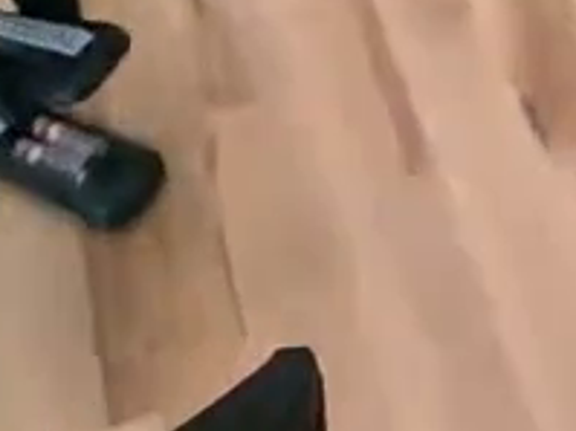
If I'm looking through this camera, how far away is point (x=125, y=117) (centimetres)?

44.3 centimetres

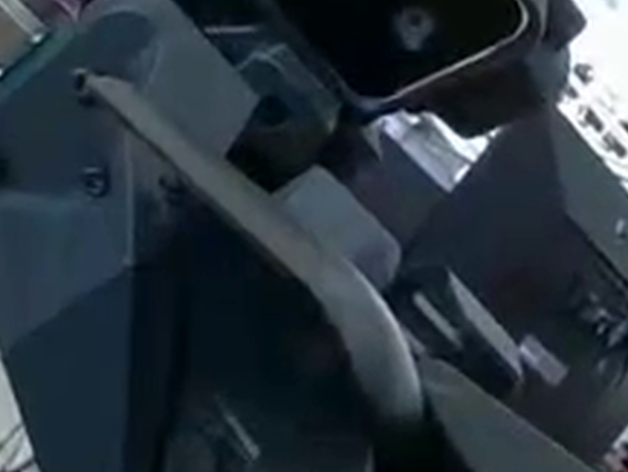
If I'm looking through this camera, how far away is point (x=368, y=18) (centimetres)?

19.3 centimetres

